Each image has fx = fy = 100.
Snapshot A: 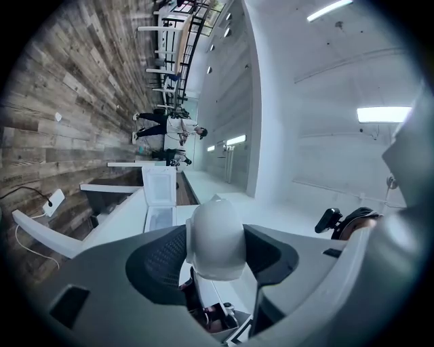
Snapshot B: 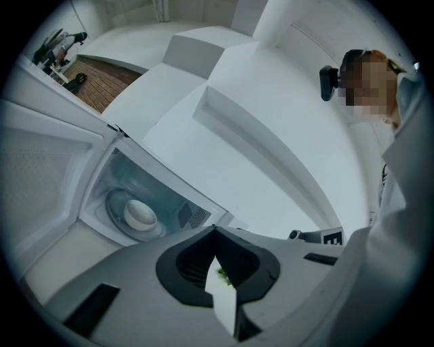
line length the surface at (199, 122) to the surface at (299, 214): 1.01 m.
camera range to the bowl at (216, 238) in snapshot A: 0.07 m.
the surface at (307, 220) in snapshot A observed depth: 1.03 m.
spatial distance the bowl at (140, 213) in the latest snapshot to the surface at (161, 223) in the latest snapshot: 0.13 m.
